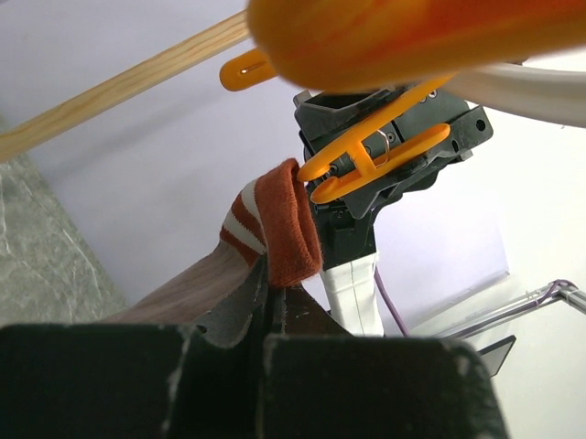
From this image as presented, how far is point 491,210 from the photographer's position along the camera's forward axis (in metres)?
0.88

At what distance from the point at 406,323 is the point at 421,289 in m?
0.10

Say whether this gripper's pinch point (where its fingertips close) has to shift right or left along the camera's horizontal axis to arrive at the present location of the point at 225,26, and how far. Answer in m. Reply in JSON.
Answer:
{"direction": "left", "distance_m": 0.061}

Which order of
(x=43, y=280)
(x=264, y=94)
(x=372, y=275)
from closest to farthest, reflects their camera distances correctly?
1. (x=372, y=275)
2. (x=43, y=280)
3. (x=264, y=94)

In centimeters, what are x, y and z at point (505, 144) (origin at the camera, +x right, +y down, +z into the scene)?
(50.4, -18.1, 83.6)

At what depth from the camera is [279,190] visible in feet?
0.43

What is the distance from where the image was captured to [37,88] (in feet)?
2.23

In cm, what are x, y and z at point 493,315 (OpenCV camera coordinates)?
(53.6, 25.0, 94.3)

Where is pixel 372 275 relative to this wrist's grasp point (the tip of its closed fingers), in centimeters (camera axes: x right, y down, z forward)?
(9.2, 4.0, 23.5)

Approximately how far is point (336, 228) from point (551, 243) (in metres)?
0.90

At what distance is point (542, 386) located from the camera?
1108mm

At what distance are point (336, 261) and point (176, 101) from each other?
1.742 feet

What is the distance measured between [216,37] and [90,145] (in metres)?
0.49

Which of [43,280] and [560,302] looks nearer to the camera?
[43,280]

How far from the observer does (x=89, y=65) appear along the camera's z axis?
0.68 metres

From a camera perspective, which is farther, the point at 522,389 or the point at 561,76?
the point at 522,389

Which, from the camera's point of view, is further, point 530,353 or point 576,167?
point 530,353

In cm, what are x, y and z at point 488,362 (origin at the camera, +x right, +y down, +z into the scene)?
(44.6, 32.0, 80.4)

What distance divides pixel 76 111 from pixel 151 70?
3.83 inches

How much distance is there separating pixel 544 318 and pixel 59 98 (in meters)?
1.34

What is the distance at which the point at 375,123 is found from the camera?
0.431ft

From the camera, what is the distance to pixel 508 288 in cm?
95.5

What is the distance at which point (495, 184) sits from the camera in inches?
33.93

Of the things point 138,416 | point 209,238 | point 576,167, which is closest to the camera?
point 138,416

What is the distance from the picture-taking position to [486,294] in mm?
949

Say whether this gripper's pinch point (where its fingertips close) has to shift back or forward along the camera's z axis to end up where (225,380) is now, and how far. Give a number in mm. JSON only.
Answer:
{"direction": "back", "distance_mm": 101}

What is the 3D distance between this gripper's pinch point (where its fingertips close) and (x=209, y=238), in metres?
0.66
